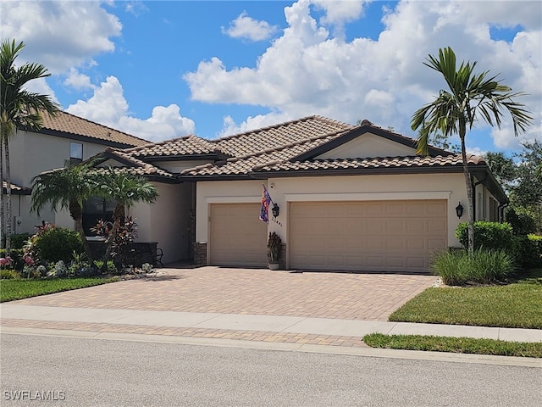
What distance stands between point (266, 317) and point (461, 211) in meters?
9.15

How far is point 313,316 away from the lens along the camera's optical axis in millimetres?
10609

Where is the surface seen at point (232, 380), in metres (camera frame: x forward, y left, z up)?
(6.59, 0.44, -2.03)

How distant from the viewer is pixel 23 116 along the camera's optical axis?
20562 mm

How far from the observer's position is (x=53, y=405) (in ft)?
18.7

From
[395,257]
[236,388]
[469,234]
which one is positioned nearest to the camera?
[236,388]

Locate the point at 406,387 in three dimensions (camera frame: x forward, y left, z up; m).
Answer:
(6.26, -1.48, -2.01)

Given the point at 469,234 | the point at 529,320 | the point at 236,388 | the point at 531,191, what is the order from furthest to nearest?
the point at 531,191 > the point at 469,234 > the point at 529,320 > the point at 236,388

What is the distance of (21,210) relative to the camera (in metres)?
27.1

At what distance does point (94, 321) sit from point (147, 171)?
1139cm

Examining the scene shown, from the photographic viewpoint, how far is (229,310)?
37.4 feet

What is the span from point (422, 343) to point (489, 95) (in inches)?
360

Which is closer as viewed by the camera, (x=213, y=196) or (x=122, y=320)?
(x=122, y=320)

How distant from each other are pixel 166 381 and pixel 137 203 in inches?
608

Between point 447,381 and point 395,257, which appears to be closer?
point 447,381

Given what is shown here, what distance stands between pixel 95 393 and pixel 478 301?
26.4ft

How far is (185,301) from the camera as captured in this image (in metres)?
12.6

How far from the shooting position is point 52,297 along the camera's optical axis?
13.5 m

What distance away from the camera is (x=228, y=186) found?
2120 centimetres

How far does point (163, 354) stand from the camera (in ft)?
26.0

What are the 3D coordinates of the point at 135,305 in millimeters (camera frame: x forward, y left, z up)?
(12180, 2884, -2166)

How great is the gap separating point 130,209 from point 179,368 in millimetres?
15058
